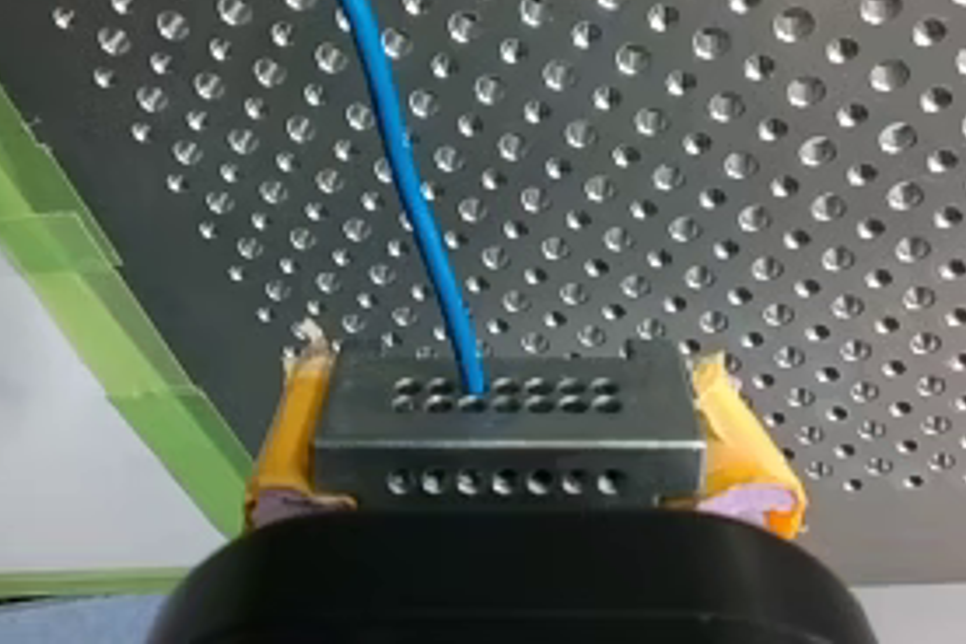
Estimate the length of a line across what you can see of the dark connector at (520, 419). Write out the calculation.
Actual size ≈ 4.0 cm
Edges: (320, 419), (698, 419)
Apparent size = 698 - 320 = 378 px
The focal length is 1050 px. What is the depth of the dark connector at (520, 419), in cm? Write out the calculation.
Distance = focal length * actual size / apparent size = 1050 * 4.0 / 378 = 11.1 cm
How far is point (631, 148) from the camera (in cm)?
30.0
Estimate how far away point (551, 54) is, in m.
0.279
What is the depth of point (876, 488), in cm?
38.1
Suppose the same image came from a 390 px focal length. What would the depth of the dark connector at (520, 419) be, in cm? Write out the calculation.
Distance = focal length * actual size / apparent size = 390 * 4.0 / 378 = 4.1 cm
